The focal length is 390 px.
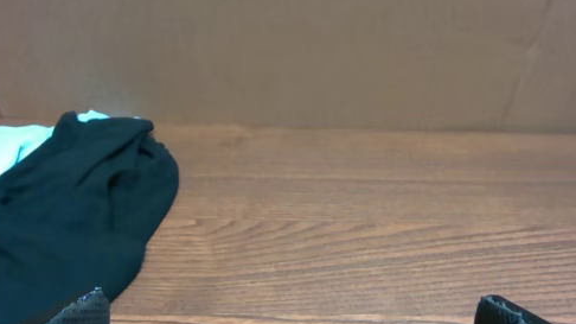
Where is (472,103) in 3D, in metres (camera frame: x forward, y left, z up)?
(0.614, -0.296, 0.093)

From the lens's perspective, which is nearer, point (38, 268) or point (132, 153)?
point (38, 268)

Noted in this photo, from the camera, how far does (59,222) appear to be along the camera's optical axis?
0.351m

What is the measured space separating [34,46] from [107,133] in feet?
0.625

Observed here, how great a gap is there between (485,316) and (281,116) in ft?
1.787

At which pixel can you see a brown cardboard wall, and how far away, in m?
(293, 40), 0.554 m

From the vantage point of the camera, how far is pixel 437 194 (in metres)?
0.460

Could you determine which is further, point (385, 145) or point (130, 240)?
point (385, 145)

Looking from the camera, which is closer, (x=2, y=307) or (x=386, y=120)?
(x=2, y=307)

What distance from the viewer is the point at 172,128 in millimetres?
605

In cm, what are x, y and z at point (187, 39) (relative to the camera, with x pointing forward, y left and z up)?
(55.2, 14.2, 17.3)

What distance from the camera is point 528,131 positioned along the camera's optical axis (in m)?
0.644

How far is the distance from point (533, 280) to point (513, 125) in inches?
14.82

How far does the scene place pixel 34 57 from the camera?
56.6cm

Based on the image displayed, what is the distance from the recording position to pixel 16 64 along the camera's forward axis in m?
0.571

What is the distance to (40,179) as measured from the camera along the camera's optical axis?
15.99 inches

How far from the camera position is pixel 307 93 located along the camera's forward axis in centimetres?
59.9

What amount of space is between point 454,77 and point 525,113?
14.9 cm
